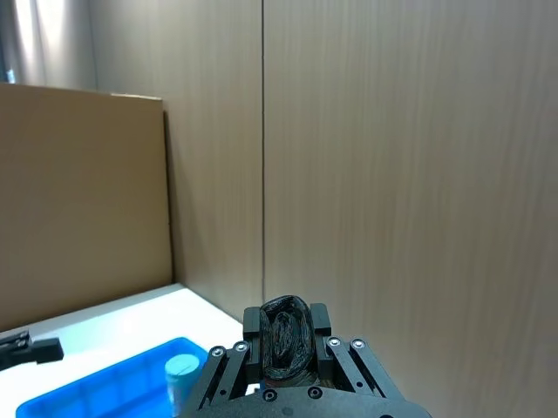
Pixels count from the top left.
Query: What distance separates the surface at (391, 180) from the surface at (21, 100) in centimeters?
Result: 72.9 centimetres
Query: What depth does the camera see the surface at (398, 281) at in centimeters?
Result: 46.3 centimetres
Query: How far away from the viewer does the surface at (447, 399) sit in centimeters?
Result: 43.3 centimetres
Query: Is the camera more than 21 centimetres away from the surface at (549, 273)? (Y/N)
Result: Y
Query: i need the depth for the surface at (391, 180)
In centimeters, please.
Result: 45.3 centimetres
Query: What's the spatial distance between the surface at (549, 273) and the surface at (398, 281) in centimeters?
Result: 16.9 centimetres
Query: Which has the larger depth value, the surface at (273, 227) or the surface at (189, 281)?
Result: the surface at (189, 281)
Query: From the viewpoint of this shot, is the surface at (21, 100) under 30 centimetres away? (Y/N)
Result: N
